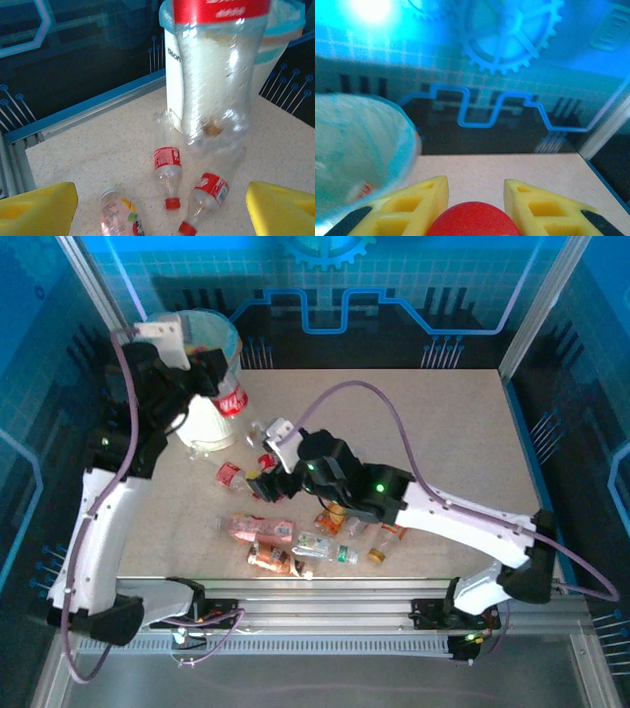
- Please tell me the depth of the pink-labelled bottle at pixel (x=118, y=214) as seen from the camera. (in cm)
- 33.7 cm
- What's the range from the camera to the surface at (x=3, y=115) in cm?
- 52.3 cm
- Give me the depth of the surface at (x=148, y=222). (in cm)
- 38.8 cm
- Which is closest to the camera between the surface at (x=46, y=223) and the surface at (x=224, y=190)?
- the surface at (x=46, y=223)
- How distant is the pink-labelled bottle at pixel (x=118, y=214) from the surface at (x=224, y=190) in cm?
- 20.8 cm
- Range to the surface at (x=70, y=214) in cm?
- 8.7 cm
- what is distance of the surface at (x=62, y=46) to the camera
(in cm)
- 50.6 cm
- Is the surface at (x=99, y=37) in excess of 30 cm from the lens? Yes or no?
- yes
